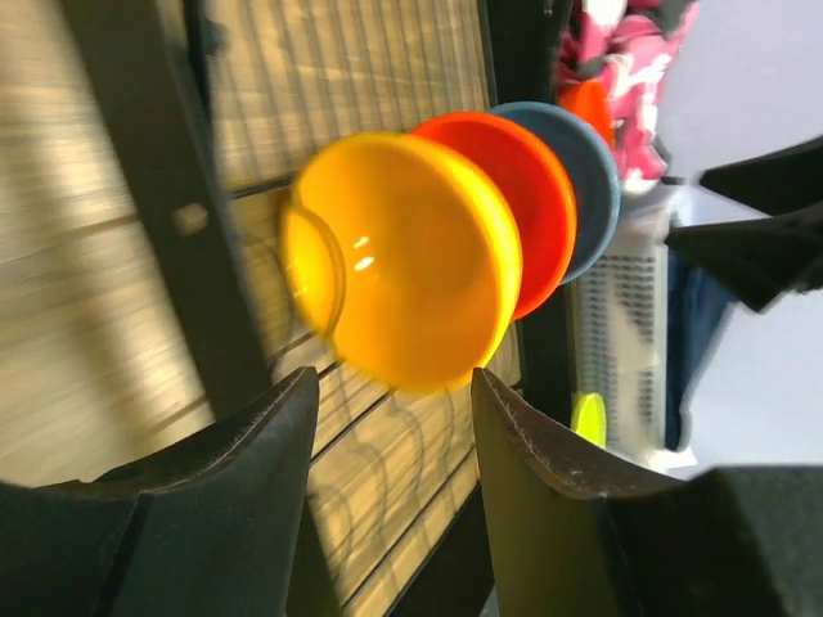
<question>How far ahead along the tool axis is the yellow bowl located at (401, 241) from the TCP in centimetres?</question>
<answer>around 8.8 centimetres</answer>
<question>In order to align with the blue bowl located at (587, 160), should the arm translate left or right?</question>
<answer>right</answer>
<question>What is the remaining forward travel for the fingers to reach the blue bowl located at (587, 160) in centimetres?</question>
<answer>around 17.0 centimetres</answer>
